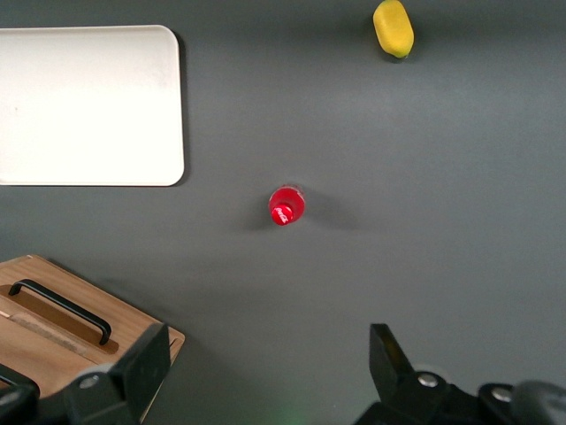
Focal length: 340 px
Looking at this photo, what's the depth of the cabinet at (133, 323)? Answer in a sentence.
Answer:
That's 620mm.
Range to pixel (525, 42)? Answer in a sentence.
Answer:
It's 549mm away.
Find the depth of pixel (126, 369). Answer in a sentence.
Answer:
Pixel (126, 369) sits about 109mm away.
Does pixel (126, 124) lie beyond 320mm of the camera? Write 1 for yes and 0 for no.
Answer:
1
